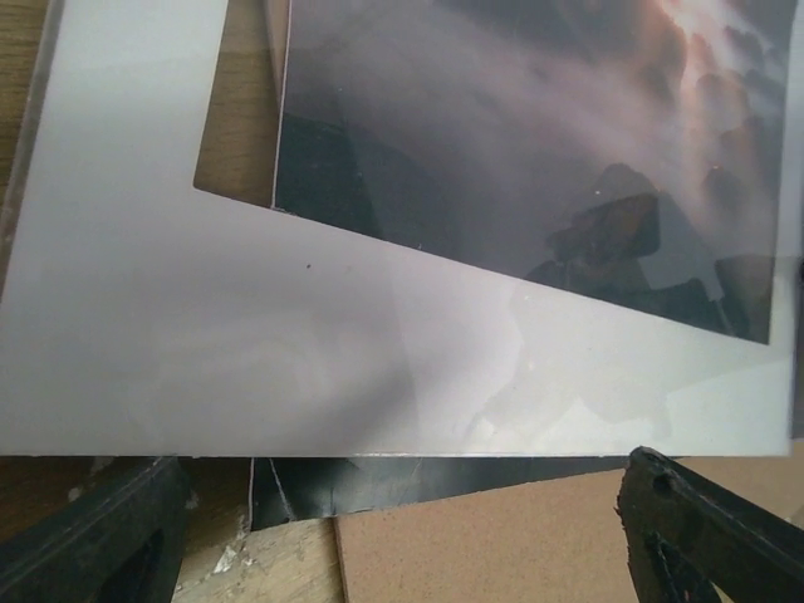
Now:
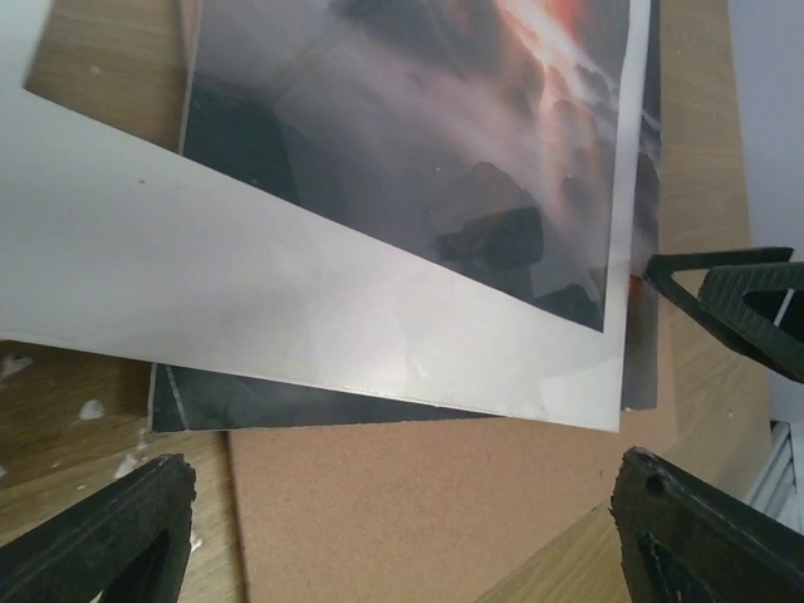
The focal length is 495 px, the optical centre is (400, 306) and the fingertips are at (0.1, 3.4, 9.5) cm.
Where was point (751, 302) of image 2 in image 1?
out of view
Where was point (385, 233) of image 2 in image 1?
[502, 264]
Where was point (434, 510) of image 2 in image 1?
[561, 580]
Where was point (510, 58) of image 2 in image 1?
[646, 29]
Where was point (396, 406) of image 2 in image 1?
[515, 465]
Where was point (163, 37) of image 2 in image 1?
[250, 56]
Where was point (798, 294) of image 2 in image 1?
out of view
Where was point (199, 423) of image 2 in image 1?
[303, 512]
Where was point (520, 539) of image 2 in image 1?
out of view
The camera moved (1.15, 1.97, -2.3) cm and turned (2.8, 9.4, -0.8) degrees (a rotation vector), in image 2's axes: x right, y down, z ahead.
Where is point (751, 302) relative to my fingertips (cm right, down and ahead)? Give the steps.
Match in image 1: out of view, so can't triangulate
Depth by eye ≈ 20.7 cm
Right of the camera ≈ 14.9 cm
Down from the camera ≈ -0.2 cm
Offset = (right, down, depth) - fingertips = (14.9, -0.2, 20.7) - (0.1, 3.4, 9.5) = (14.8, -3.6, 11.2) cm
Between the fingers? no
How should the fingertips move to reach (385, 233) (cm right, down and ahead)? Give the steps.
Match in image 1: (502, 264)
Lens distortion: small
With the camera's turn undone = (502, 264) rotated by (-2.8, -9.4, 0.8) degrees = (420, 290)
Disparity in y = 290 - 233 = 57 px
Pixels from centre = 290 - 306 = -16 px
Depth = (focal length · move down - pixels from centre · move ahead) / disparity = (495 · 1.97 - (-16) · (-2.3)) / 57 = (975.15 - 36.8) / 57 = 938.35 / 57 = 16.5 cm
Right of the camera = (x - centre x) · depth / focal length = (385 - 400) · 16.5 / 495 = -0.5 cm
Down from the camera = (y - centre y) · depth / focal length = (233 - 306) · 16.5 / 495 = -2.4 cm
Offset = (right, down, depth) - fingertips = (-0.5, -2.4, 16.5) - (0.1, 3.4, 9.5) = (-0.6, -5.8, 7.0) cm
Between the fingers? no
